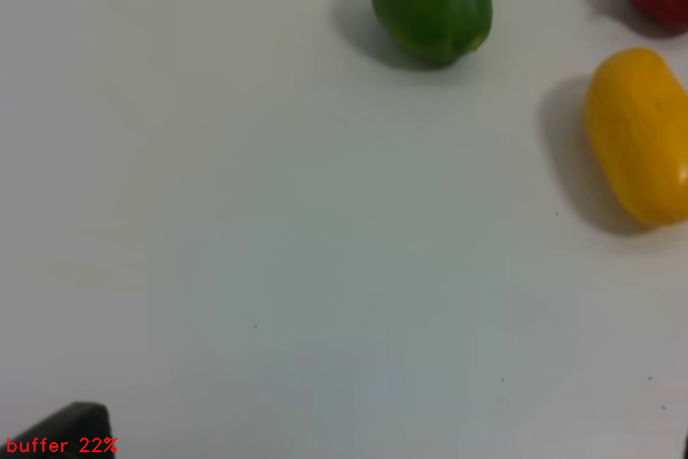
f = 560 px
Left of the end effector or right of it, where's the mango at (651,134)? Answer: right
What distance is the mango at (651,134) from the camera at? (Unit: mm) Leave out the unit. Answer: 357
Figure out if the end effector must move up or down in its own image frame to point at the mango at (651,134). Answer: up
